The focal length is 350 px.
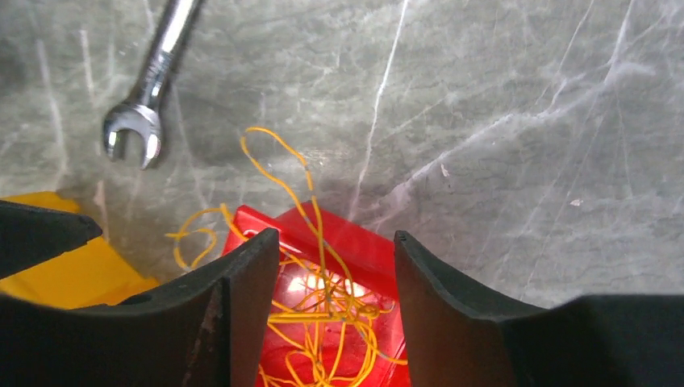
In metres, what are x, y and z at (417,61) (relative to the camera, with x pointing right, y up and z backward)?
(0.041, 0.078, -0.209)

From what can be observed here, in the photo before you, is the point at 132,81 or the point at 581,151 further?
the point at 132,81

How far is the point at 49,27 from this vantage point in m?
0.257

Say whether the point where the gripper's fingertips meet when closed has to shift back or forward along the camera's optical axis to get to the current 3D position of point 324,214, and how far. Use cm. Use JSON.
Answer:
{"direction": "forward", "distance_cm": 6.6}

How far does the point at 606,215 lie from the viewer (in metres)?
0.201

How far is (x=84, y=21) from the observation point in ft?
0.820

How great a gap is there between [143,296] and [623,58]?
242 millimetres

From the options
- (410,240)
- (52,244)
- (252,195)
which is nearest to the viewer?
(410,240)

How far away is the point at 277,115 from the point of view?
0.232 metres

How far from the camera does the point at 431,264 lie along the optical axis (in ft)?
0.329

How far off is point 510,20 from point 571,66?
0.138ft

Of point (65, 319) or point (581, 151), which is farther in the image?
point (581, 151)

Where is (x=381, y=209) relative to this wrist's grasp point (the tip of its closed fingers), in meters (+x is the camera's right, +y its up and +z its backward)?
(0.027, 0.007, -0.079)

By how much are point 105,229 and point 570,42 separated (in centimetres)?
34.7

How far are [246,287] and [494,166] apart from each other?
0.543 feet

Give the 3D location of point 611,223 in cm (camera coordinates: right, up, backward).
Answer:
(15.3, -1.9, -20.1)

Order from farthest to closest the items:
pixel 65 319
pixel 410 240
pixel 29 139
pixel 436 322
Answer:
pixel 29 139 > pixel 410 240 > pixel 436 322 > pixel 65 319

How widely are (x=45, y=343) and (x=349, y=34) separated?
8.32 inches

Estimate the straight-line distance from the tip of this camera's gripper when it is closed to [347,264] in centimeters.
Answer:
2.9

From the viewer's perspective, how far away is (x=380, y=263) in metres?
0.183

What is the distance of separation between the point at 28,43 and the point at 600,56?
389 millimetres

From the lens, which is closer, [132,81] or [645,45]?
[645,45]

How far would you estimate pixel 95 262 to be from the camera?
253 mm

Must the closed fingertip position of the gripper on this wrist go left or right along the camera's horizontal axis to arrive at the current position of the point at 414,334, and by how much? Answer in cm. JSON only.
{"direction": "right", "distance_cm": 2.5}

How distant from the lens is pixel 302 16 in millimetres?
218

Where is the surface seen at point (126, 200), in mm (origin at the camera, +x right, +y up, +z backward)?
(-172, -7, -268)

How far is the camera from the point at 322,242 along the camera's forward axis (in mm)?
176
